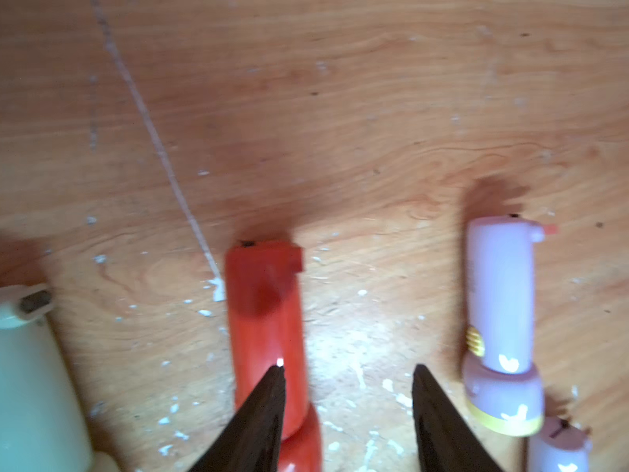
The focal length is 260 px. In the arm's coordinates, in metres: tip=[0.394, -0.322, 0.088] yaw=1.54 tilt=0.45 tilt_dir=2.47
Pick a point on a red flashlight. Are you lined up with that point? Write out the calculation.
Red flashlight: pixel (264, 323)
Where the gripper would land: (315, 304)
Error right in the picture ~ -0.029 m
Error up in the picture ~ 0.006 m, after correcting for the viewing angle (in raw pixels, the point is below the landing spot)
Picture right, in the arm's axes = (cos(yaw), sin(yaw)) = (cos(1.54), sin(1.54)) = (0.031, 1.000)
Picture up, in the arm's axes = (-sin(yaw), cos(yaw)) = (-1.000, 0.031)
Move = error right * picture right + error up * picture up = -0.029 * (0.031, 1.000) + 0.006 * (-1.000, 0.031) = (-0.007, -0.029) m
New position = tip + move = (0.394, -0.322) + (-0.007, -0.029) = (0.387, -0.351) m
Distance to move = sqrt((-0.007)**2 + (-0.029)**2) = 0.030 m
Lined up (within 0.02 m)? 0.030 >= 0.02, so no
